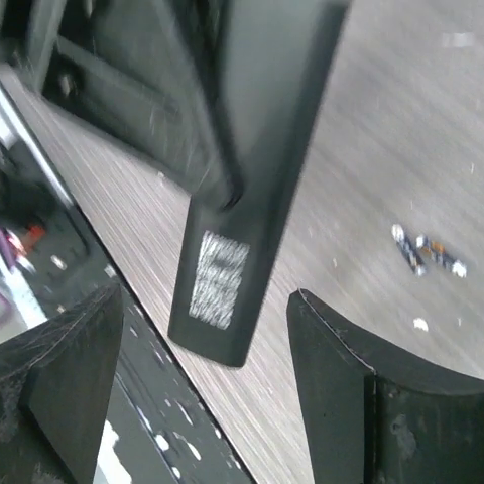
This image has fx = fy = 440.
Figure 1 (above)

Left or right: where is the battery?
Right

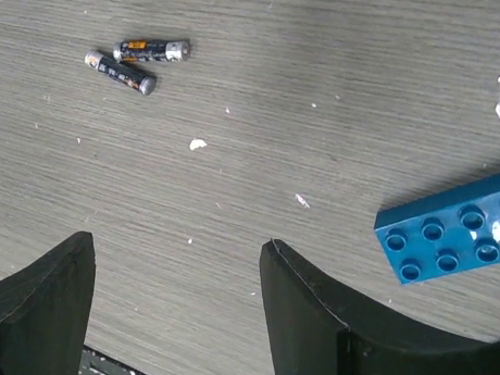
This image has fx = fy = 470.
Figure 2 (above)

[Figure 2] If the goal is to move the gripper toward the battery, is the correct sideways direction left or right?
Left

